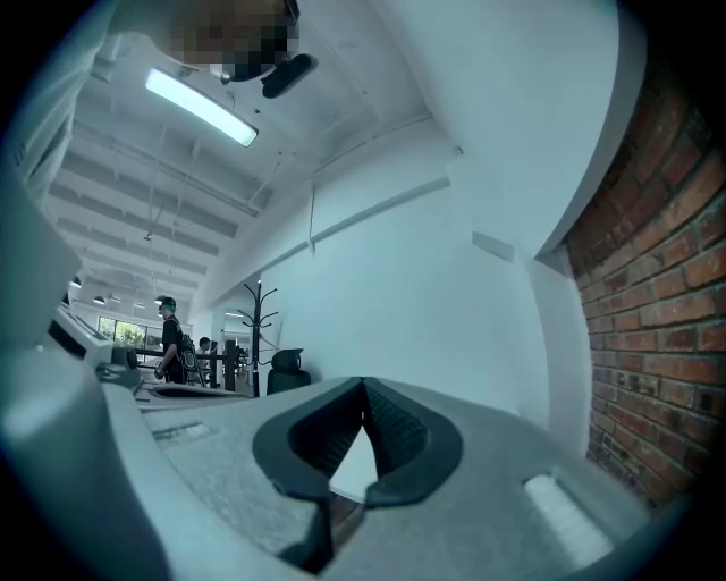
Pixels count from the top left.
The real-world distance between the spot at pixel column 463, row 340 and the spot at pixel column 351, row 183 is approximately 5.4 ft.
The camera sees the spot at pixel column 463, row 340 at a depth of 2.6 ft.
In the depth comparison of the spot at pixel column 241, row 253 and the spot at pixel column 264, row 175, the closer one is the spot at pixel column 264, row 175.
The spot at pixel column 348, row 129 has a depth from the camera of 5.4 ft.
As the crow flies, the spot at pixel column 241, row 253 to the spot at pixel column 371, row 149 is 9.4 ft.
